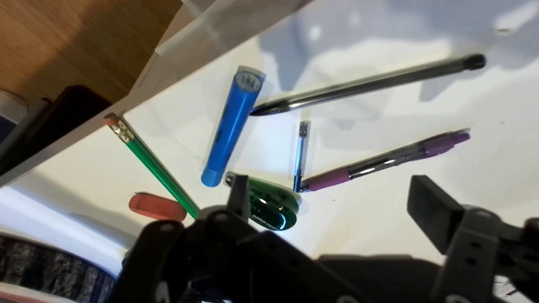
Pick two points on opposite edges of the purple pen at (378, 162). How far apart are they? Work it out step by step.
Real span ≈ 13.5 cm
Edges: (297, 187), (470, 135)
Apparent span = √((470 - 297)² + (187 - 135)²) = 181 px
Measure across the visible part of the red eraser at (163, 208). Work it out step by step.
Real span ≈ 5.9 cm
Edges: (130, 199), (186, 215)
Apparent span = √((186 - 130)² + (215 - 199)²) = 58 px
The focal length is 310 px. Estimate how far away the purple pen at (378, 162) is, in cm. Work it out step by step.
Distance = focal length × real span / apparent span = 310 × 13.5 / 181 = 23.1 cm
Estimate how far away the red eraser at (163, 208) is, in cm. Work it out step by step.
Distance = focal length × real span / apparent span = 310 × 5.9 / 58 = 31.5 cm
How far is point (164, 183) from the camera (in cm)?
29.0
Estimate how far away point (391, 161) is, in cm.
23.3
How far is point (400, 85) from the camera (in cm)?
18.2
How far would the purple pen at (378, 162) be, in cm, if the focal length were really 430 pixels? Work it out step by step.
Distance = focal length × real span / apparent span = 430 × 13.5 / 181 = 32.1 cm
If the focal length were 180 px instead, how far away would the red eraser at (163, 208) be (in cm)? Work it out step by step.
Distance = focal length × real span / apparent span = 180 × 5.9 / 58 = 18.3 cm
